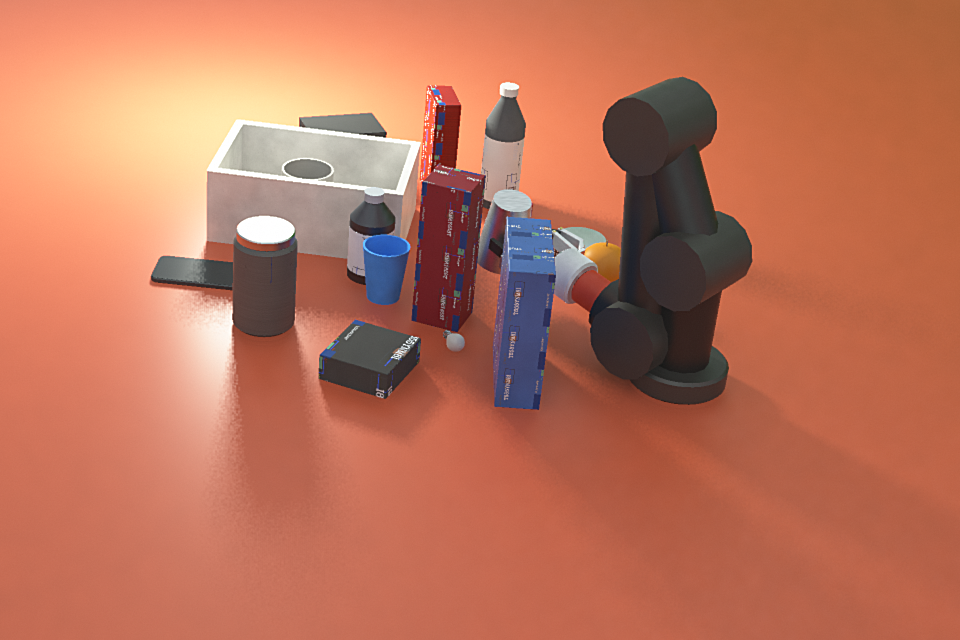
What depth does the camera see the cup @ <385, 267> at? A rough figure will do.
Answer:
Approximately 2.4 meters.
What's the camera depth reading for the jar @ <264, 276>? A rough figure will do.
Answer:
Approximately 2.3 meters.
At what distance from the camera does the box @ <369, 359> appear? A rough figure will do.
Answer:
Approximately 2.2 meters.
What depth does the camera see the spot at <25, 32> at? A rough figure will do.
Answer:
Approximately 3.3 meters.
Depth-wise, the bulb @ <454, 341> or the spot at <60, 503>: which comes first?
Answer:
The spot at <60, 503>.
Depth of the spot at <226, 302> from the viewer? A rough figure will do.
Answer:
Approximately 2.4 meters.
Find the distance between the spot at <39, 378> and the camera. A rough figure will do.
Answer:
Approximately 2.2 meters.
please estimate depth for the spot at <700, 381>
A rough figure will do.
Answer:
Approximately 2.3 meters.
